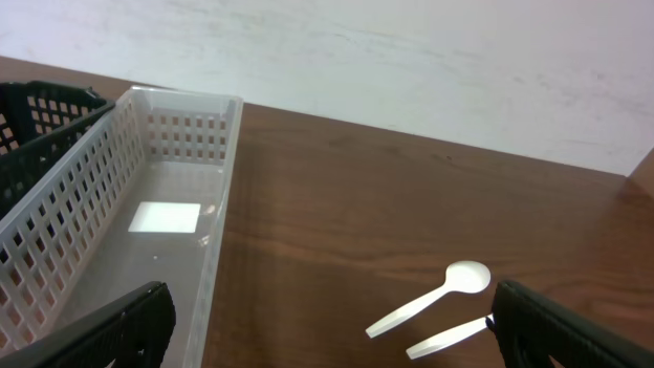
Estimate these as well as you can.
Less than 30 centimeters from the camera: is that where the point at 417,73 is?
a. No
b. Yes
a
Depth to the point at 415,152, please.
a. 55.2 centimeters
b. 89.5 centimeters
a
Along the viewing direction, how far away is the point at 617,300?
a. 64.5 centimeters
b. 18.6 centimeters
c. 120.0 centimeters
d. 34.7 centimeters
d
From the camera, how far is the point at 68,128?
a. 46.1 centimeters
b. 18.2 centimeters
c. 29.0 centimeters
c
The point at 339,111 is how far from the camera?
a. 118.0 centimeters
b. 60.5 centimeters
b
